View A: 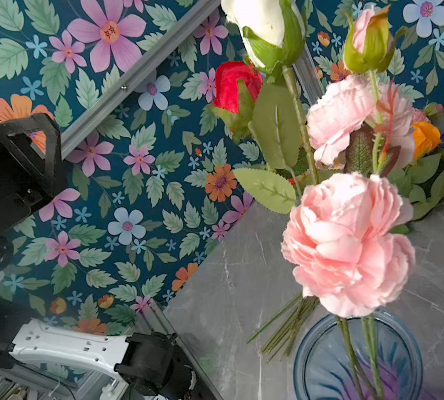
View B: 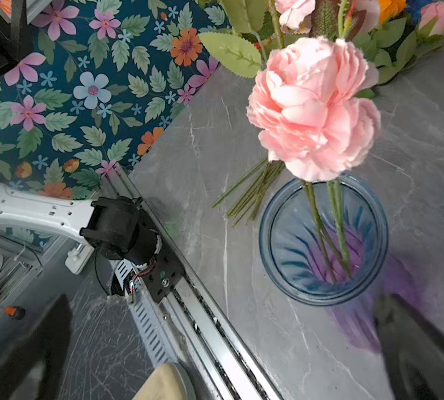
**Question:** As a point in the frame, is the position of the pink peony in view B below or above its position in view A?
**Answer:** above

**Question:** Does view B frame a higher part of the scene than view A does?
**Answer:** no

